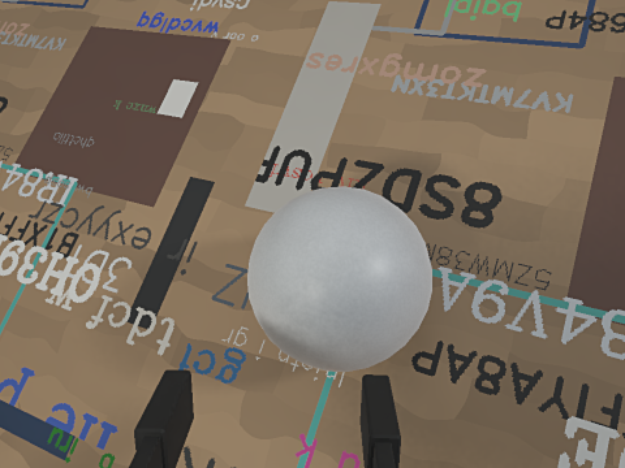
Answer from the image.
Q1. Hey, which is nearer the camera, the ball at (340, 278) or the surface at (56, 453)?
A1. The ball at (340, 278)

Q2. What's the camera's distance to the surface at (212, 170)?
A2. About 23.1 cm

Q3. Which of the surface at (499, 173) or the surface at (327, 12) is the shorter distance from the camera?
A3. The surface at (499, 173)

